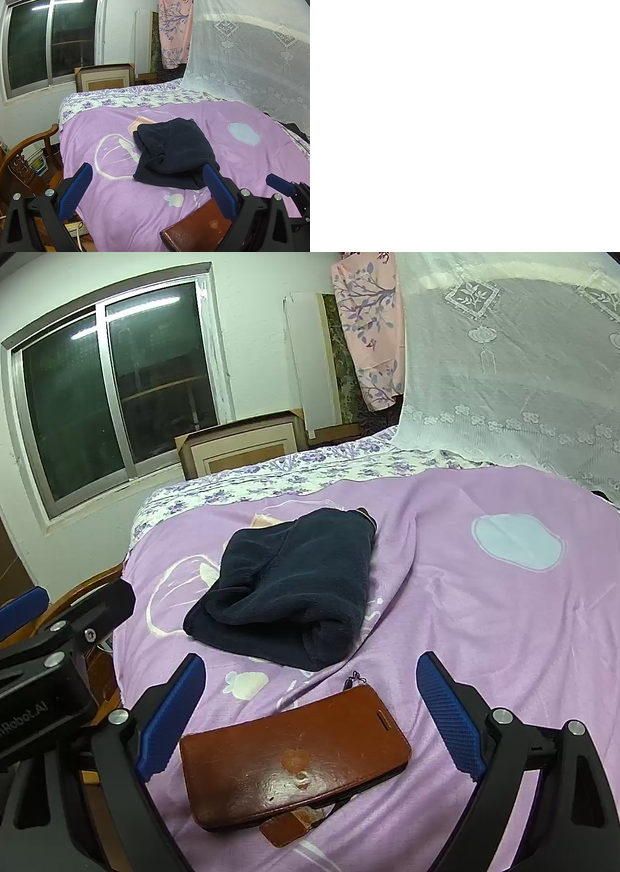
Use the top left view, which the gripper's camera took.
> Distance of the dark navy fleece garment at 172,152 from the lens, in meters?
0.285 m.
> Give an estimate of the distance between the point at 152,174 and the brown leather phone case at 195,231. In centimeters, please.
roughly 13.2 cm
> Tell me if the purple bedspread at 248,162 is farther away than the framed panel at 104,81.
Nope.
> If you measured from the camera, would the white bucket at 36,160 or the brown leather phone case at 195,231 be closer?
Going with the brown leather phone case.
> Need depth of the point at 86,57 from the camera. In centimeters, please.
Roughly 118.3 cm from the viewpoint.
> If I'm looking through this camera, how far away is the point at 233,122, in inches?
Maybe 21.0 in.
